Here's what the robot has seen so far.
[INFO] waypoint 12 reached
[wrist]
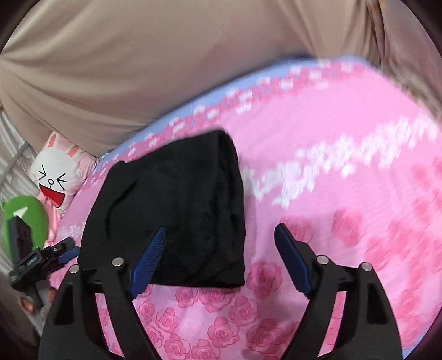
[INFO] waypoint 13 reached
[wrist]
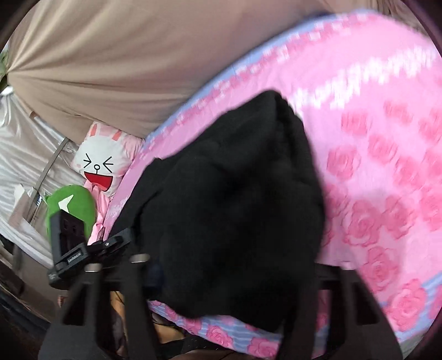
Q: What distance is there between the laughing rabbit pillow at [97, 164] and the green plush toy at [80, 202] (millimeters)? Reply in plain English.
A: Just about 222 mm.
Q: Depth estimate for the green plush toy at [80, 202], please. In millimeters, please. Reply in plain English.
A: Depth: 651 mm.
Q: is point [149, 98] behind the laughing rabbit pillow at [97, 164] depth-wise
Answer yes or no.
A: no
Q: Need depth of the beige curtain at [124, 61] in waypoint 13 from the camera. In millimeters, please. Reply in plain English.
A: Around 402 mm.
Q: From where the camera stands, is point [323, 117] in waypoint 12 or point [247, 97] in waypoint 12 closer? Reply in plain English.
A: That's point [323, 117] in waypoint 12.
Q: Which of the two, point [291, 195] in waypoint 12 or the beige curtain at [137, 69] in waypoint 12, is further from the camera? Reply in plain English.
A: That's the beige curtain at [137, 69] in waypoint 12.
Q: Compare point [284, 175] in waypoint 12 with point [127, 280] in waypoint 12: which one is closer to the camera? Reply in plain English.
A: Point [127, 280] in waypoint 12 sits closer.
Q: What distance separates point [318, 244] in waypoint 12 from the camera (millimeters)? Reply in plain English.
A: It's roughly 140 mm from the lens.
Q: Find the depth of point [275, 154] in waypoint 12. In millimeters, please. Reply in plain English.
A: The depth is 238 mm.
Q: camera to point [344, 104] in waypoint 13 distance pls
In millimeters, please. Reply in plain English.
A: Around 154 mm.
